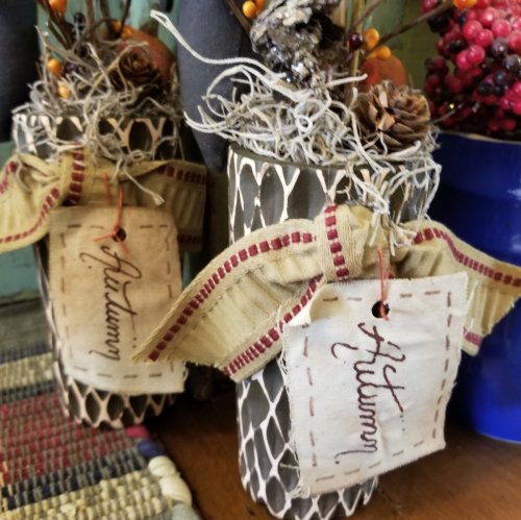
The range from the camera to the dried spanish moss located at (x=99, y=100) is 44.6 centimeters.
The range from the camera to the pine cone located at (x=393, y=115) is 37.5 centimeters.
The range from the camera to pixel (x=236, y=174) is 40.0 centimeters.
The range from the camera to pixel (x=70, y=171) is 44.4 centimeters.
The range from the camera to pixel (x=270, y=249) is 38.0 centimeters.
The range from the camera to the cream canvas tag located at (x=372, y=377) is 38.3 centimeters.
